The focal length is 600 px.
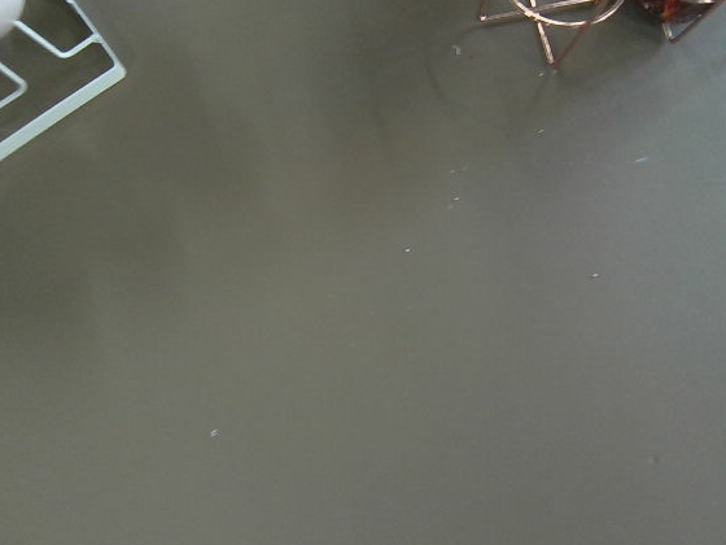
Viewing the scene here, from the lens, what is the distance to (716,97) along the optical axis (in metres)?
0.405

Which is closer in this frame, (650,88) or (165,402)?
(165,402)

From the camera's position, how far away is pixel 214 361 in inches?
14.54

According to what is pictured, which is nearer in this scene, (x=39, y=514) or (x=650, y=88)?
(x=39, y=514)

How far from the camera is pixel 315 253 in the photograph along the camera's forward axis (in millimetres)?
380

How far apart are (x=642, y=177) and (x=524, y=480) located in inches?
8.32

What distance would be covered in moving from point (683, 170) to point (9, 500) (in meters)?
0.468

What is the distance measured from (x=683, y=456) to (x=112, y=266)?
1.232 ft

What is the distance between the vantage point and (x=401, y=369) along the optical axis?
372 mm

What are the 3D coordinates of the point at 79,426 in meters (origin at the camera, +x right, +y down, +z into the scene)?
(-0.168, 0.091, 0.363)

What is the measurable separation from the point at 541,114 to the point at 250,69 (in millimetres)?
193

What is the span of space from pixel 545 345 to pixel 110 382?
26.7 cm

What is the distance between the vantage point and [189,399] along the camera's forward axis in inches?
14.40

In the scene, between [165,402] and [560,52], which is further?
[560,52]

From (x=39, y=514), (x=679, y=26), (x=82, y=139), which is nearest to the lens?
(x=39, y=514)

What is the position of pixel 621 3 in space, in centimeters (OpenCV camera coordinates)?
(17.7, -18.4, 40.7)

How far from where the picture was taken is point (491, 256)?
385mm

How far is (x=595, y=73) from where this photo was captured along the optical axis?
15.86 inches

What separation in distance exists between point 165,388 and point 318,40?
9.51 inches

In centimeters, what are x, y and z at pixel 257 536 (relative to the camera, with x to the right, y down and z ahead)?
(-6.2, 15.4, 35.6)

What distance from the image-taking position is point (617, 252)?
389 mm

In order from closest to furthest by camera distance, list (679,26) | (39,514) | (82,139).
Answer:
(39,514) < (82,139) < (679,26)

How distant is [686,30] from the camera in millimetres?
401
